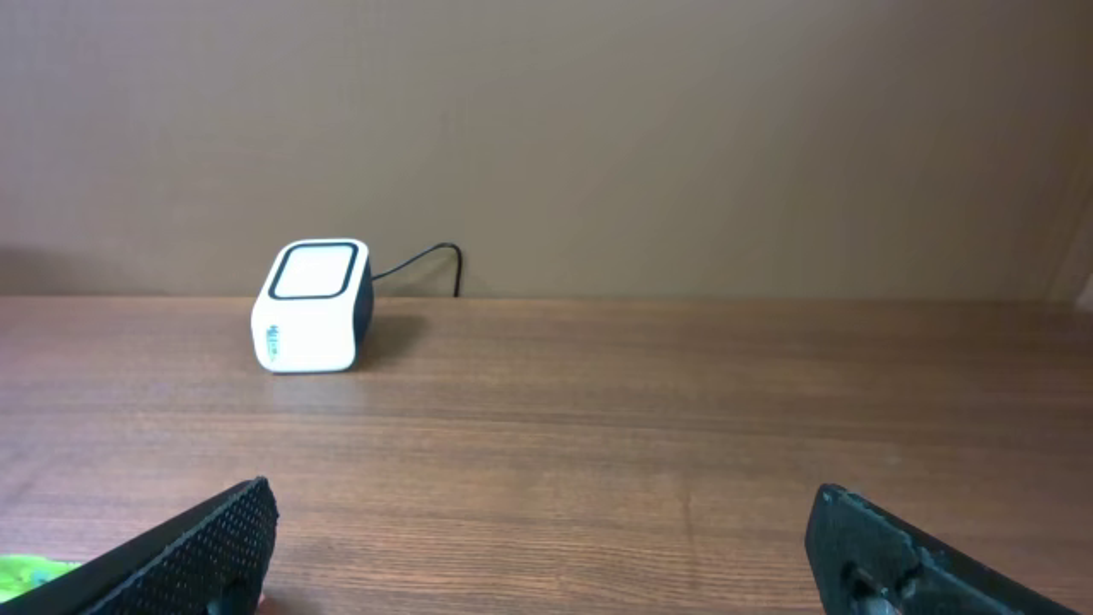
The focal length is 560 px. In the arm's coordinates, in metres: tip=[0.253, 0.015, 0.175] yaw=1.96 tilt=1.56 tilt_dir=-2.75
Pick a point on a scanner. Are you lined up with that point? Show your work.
Scanner: pixel (315, 308)
Where the gripper would land if it went straight down: below the image
Gap right in the image ≈ -0.200 m
Gap up in the image ≈ 0.361 m
Image right, in the arm's axes = (cos(yaw), sin(yaw)) = (cos(1.96), sin(1.96)) = (-0.379, 0.925)
Image up, in the arm's axes = (-sin(yaw), cos(yaw)) = (-0.925, -0.379)
Move = gap right × image right + gap up × image up = -0.200 × (-0.379, 0.925) + 0.361 × (-0.925, -0.379) = (-0.258, -0.322) m
Goal = tip + move = (0.253, 0.015) + (-0.258, -0.322) = (-0.005, -0.307) m
Length of the move = √((-0.258)² + (-0.322)²) = 0.413 m
Lined up (within 0.02 m)? 0.413 ≥ 0.02, so no
